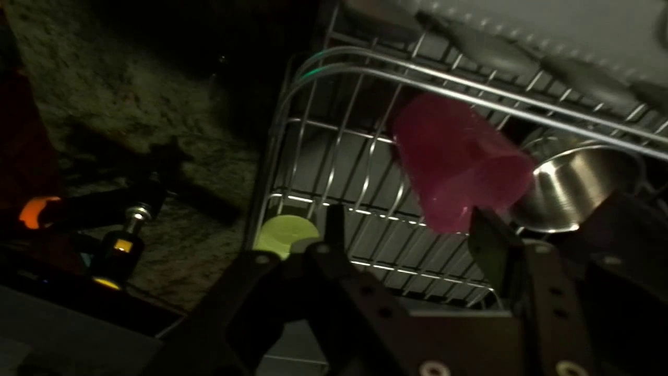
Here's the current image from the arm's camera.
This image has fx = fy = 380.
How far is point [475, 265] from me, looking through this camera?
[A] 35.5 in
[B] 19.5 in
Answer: B
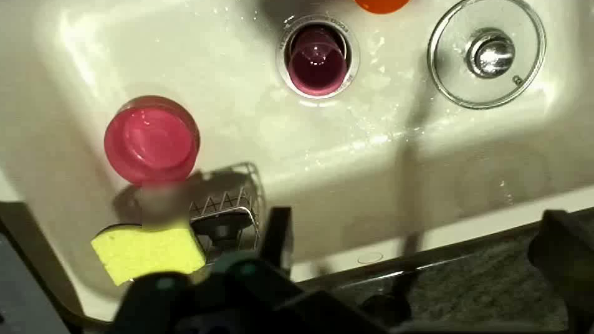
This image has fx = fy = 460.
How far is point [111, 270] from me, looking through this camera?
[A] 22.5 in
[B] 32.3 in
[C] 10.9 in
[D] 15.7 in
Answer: A
